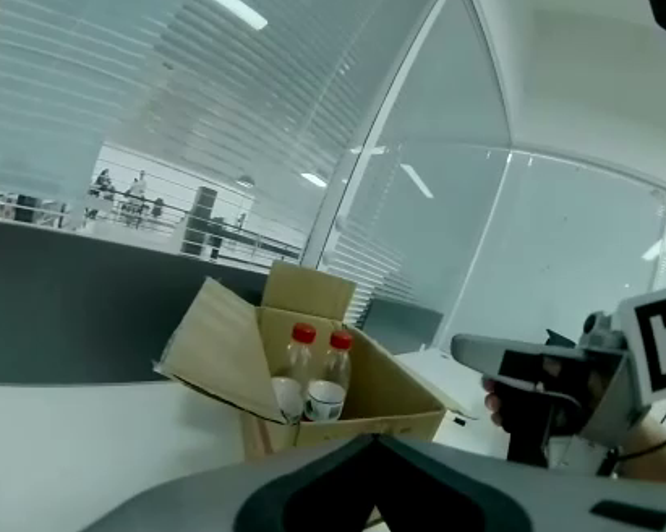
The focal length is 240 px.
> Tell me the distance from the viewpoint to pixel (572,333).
100.0 cm.
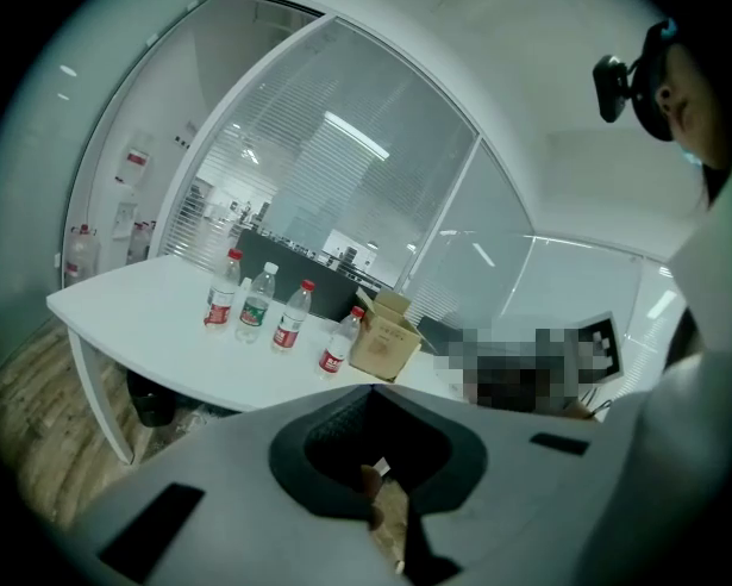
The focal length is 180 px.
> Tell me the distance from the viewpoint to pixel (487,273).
134.1 cm.
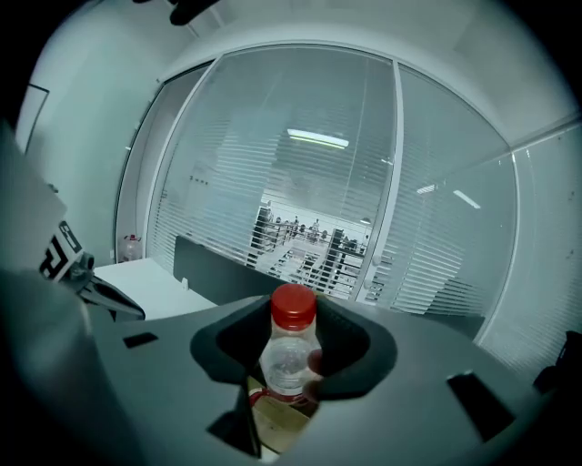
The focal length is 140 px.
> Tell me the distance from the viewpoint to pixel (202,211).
61.9 cm.
